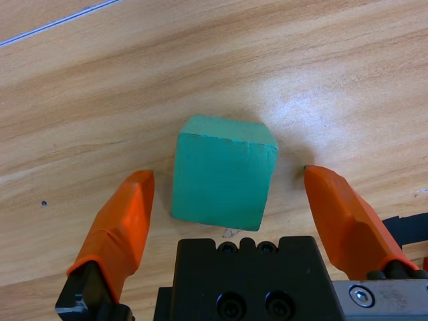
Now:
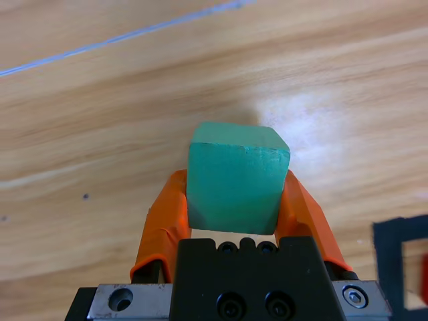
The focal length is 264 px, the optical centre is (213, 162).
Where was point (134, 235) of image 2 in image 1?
hidden
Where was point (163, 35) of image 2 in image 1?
[106, 17]
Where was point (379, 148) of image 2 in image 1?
[368, 140]
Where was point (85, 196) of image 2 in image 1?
[43, 204]
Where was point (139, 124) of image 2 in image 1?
[91, 121]
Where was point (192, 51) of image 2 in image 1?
[142, 34]
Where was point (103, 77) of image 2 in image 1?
[45, 69]
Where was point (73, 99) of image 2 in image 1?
[15, 96]
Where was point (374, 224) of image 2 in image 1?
hidden
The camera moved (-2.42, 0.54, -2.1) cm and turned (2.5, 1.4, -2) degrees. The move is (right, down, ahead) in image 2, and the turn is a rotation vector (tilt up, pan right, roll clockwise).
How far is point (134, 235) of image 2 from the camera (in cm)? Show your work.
Same point in image 1: hidden, so can't triangulate
Depth ≈ 19.1 cm
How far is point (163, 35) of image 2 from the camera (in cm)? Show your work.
Same point in image 1: (106, 17)
Lens distortion: small
With the camera's turn undone = (106, 17) rotated by (-2.5, -1.4, 2) degrees = (106, 27)
Disparity in x = 106 - 163 = -57 px
Pixels from centre = 106 - 213 = -107 px
Depth = (focal length * move right - pixels from centre * move ahead) / disparity = (264 * (-2.42) - (-107) * (-2.1)) / (-57) = (-638.88 - 224.7) / (-57) = -863.58 / (-57) = 15.2 cm
